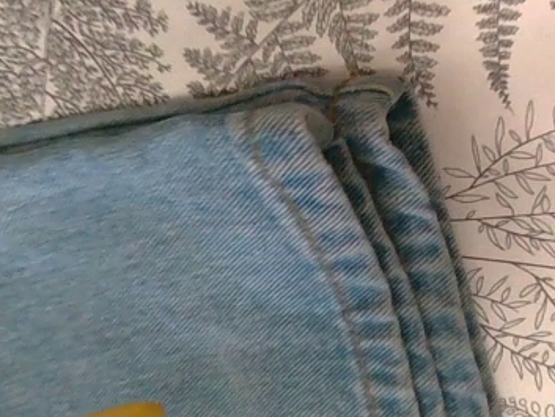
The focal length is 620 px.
further back: pixel (x=541, y=195) or pixel (x=264, y=340): Pixel (x=264, y=340)
depth of pixel (x=327, y=51): 6.0 inches
pixel (x=99, y=255) vs pixel (x=521, y=101) nearer camera: Pixel (x=521, y=101)
pixel (x=60, y=369) observed depth: 7.4 inches
3D dist pixel (x=99, y=255) to pixel (x=264, y=340): 2.0 inches
camera-to-pixel (x=71, y=192) distance: 6.6 inches
